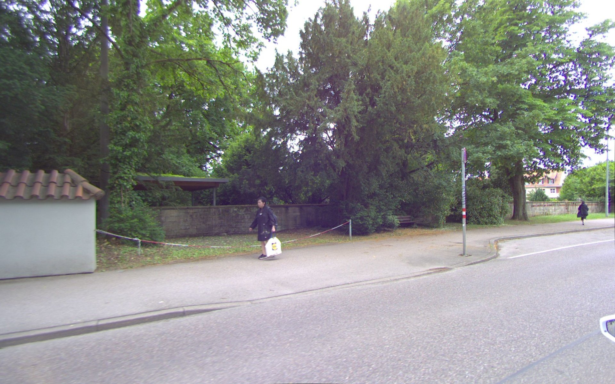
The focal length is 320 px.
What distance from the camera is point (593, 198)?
38077mm

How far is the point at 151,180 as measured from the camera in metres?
13.2

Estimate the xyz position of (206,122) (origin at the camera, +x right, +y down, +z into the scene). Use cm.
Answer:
(-741, -501, 2268)

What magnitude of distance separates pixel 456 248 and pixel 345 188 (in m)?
5.87

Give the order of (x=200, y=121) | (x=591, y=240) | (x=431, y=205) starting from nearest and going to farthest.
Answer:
1. (x=591, y=240)
2. (x=431, y=205)
3. (x=200, y=121)

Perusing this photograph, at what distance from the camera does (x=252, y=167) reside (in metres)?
15.7

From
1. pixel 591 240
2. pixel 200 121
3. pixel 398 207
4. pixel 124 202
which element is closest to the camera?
pixel 124 202

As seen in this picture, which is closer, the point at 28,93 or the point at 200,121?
the point at 28,93

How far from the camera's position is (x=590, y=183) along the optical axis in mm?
38725

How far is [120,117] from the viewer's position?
9613 millimetres

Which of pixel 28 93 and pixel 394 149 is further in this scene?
pixel 394 149

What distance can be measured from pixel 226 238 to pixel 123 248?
3793 mm

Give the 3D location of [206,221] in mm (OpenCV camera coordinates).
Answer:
(-4489, 1137, 13682)

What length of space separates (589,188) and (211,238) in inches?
1950

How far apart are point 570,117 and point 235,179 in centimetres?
2066

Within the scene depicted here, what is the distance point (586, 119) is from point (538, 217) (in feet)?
24.1

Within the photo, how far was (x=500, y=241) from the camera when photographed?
12033 mm

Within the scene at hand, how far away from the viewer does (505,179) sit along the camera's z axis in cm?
2513

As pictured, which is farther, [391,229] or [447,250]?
[391,229]

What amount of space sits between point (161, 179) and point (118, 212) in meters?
3.94

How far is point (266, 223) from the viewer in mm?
8272

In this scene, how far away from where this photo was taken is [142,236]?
964 cm

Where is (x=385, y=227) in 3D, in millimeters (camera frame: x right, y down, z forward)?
(3711, 1576, 15464)
